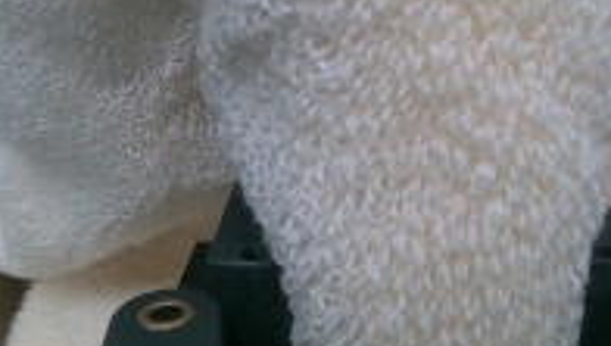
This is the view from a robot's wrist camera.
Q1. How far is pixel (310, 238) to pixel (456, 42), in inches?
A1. approx. 1.0 inches

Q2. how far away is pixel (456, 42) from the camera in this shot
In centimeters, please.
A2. approx. 6.6 centimeters

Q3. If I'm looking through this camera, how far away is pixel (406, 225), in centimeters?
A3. approx. 6.9 centimeters

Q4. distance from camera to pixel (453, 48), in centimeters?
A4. approx. 6.6 centimeters

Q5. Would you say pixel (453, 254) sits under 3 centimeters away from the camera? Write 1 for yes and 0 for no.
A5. 0

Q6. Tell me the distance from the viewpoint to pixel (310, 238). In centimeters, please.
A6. approx. 7.5 centimeters

